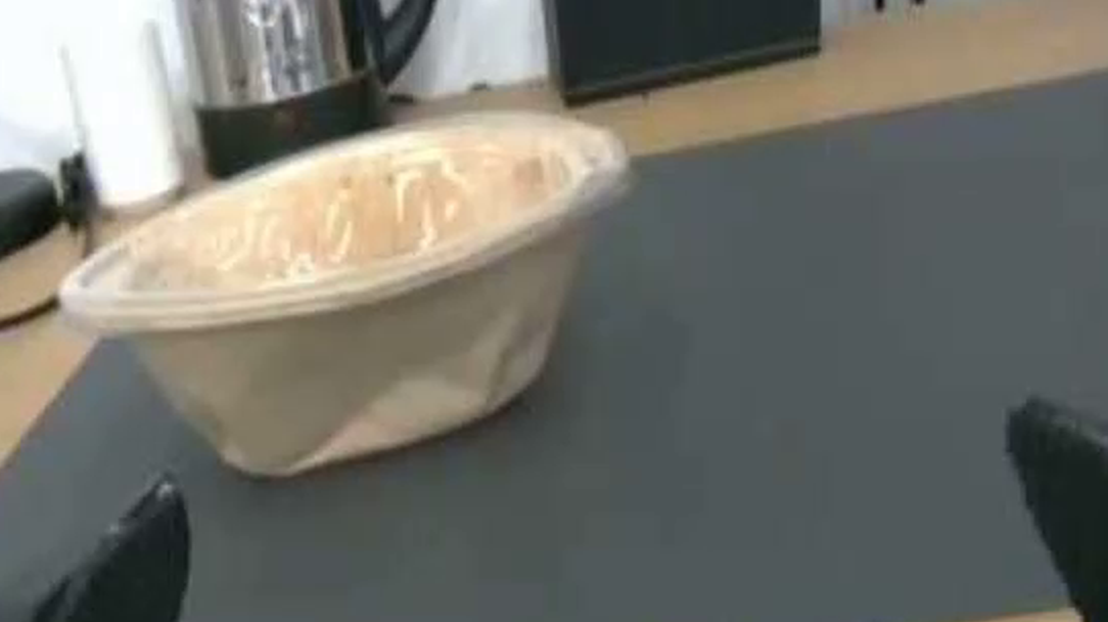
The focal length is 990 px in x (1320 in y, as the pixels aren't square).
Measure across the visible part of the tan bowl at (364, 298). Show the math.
Actual size ≈ 12.3 cm
Opposite edges: (321, 147), (407, 444)
Size in pixels = √((407 − 321)² + (444 − 147)²) = 309 px
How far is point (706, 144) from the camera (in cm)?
59.8
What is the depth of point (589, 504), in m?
0.319
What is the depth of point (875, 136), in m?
0.555
